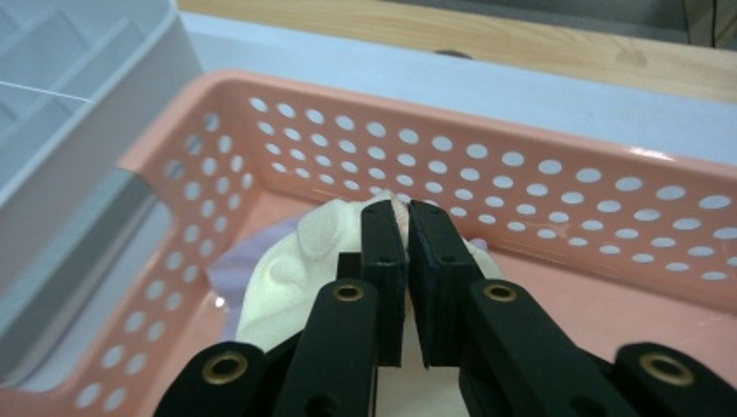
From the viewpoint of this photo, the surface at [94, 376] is 14.7 cm away.
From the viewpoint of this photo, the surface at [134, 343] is 16.2 cm away.
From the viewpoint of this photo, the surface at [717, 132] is 24.7 cm away.
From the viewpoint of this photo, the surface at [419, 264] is 8.8 cm away.
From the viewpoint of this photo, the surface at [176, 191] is 16.8 cm away.
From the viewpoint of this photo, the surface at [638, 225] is 16.3 cm away.
